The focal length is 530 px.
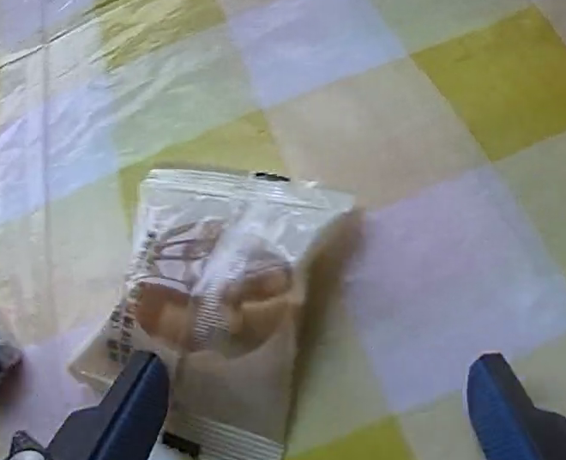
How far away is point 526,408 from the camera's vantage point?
0.087 meters

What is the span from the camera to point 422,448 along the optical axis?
0.377 feet

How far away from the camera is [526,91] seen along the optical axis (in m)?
0.159

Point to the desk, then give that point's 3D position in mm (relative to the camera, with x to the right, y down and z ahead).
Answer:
(483, 75), at (68, -53, 166)

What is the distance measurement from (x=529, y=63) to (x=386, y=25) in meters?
0.056

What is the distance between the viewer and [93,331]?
5.90 inches

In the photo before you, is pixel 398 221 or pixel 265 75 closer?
pixel 398 221

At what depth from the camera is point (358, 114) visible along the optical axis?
0.170 meters

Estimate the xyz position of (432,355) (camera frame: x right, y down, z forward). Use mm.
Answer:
(37, 32, 126)

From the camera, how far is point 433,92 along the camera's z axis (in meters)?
0.168

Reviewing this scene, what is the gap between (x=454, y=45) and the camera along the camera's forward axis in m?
0.175

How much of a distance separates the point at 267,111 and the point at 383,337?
0.289 feet

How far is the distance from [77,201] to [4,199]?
0.126ft

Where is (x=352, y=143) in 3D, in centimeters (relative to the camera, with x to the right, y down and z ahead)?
(2.2, -2.7, 16.4)

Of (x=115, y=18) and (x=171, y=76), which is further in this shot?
(x=115, y=18)

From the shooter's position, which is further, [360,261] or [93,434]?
[360,261]

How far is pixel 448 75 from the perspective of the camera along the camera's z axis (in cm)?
17.0

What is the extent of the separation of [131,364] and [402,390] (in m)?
0.065
